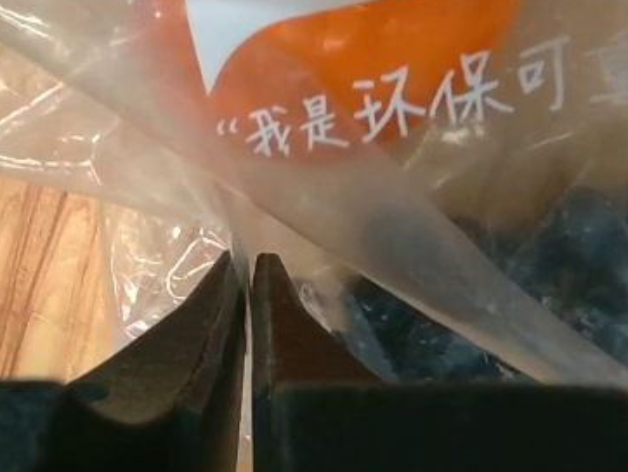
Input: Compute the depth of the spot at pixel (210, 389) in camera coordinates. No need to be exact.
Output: 0.08 meters
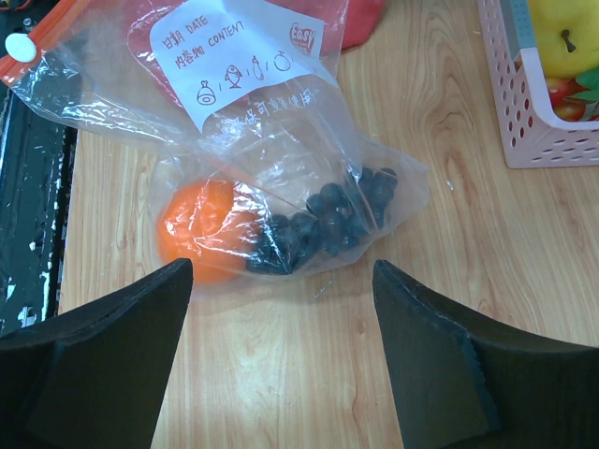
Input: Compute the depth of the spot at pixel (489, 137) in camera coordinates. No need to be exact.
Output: 0.32 meters
